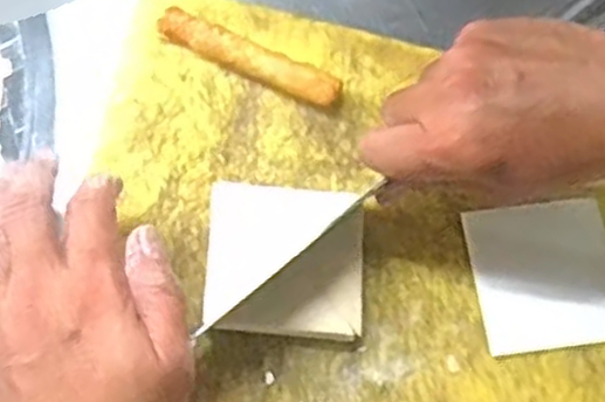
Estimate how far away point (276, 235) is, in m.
0.430
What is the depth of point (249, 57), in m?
0.464
